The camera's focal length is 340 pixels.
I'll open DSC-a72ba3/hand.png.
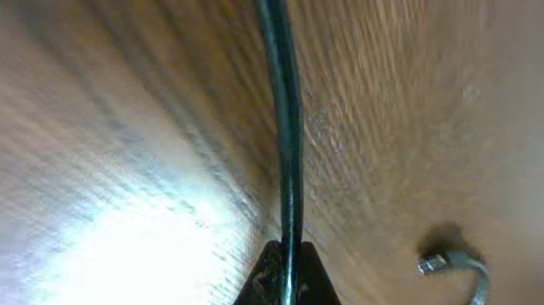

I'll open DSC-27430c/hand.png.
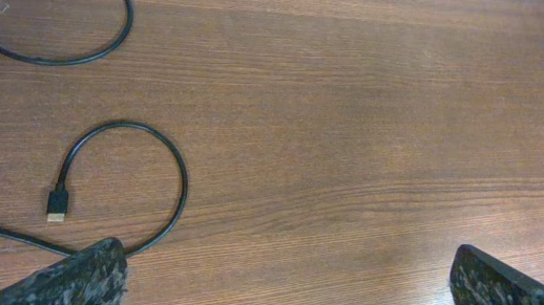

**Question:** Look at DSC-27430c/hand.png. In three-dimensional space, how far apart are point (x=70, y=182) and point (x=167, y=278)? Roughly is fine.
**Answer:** roughly 5 in

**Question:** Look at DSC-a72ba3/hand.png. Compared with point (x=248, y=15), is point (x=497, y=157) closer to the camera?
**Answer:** nope

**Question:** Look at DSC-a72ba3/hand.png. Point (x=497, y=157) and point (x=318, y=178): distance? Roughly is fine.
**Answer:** roughly 3 in

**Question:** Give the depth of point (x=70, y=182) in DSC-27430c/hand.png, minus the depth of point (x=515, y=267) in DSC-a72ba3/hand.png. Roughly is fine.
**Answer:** 4 in

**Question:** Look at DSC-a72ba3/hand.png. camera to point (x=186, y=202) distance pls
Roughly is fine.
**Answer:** roughly 4 in

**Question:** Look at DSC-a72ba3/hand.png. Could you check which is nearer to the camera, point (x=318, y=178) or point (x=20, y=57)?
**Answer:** point (x=20, y=57)

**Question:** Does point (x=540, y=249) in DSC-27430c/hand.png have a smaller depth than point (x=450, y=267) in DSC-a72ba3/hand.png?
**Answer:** nope

